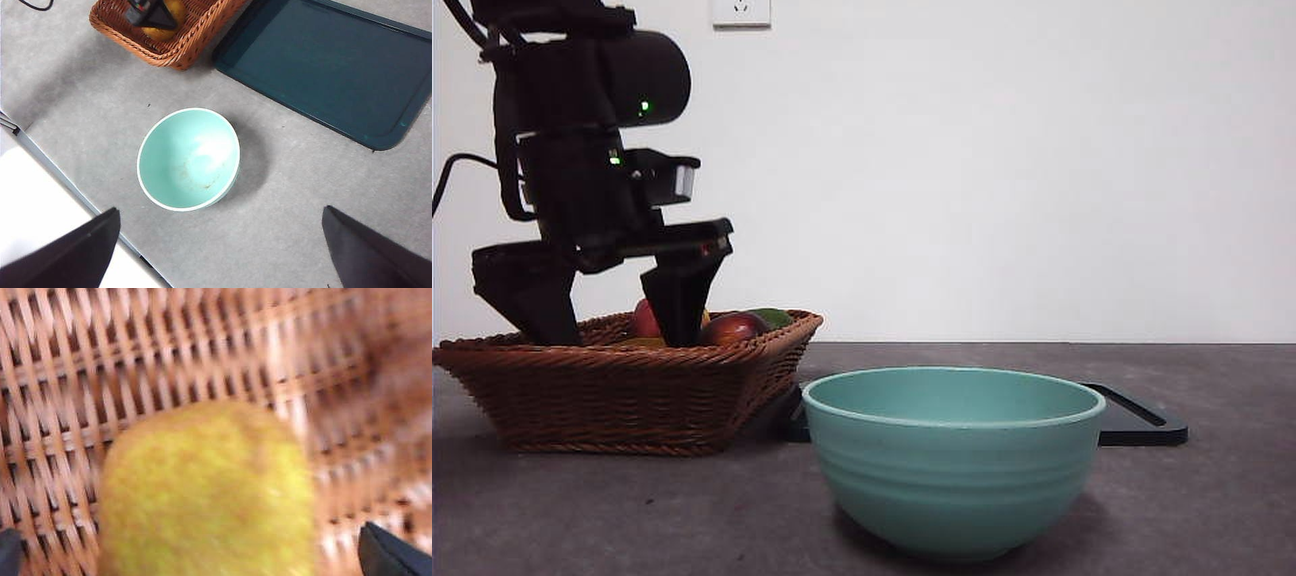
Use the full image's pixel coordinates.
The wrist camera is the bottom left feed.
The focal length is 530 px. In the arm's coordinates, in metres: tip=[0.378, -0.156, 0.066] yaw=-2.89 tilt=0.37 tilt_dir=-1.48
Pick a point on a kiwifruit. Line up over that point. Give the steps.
Kiwifruit: pixel (207, 541)
Spot straight below the gripper: (196, 540)
Gap right in the image ≈ 0.001 m
Gap up in the image ≈ 0.004 m
Image right, in the arm's axes = (cos(yaw), sin(yaw)) = (cos(-2.89), sin(-2.89)) = (-0.969, -0.249)
Image up, in the arm's axes = (-sin(yaw), cos(yaw)) = (0.249, -0.969)
Move = gap right × image right + gap up × image up = 0.001 × (-0.969, -0.249) + 0.004 × (0.249, -0.969) = (0.000, -0.004) m
Target = tip + move = (0.378, -0.156) + (0.000, -0.004) = (0.378, -0.160) m
Length of the move = √(0.000² + (-0.004)²) = 0.004 m
Lined up to begin with (within 0.02 m)? 0.004 < 0.02, so yes
